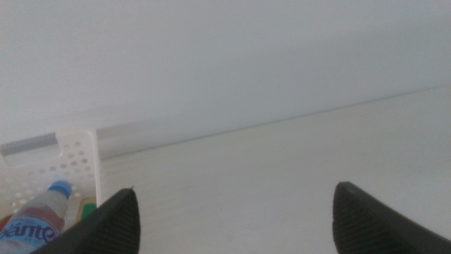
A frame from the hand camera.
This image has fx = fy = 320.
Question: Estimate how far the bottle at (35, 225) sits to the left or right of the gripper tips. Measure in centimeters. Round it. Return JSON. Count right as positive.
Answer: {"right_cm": -23}

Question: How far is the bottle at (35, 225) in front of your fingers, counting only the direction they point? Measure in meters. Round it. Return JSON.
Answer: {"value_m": 0.22}

